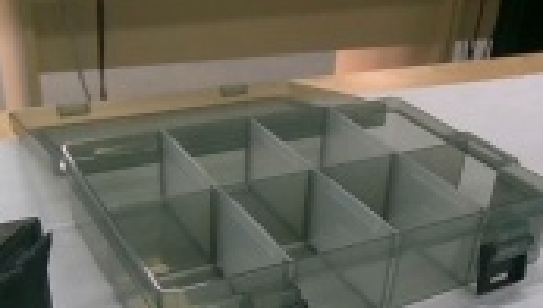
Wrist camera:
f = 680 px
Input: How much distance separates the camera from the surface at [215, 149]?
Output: approximately 0.357 meters
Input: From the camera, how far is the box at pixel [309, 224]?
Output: approximately 0.322 meters
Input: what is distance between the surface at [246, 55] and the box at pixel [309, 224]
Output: approximately 1.429 meters
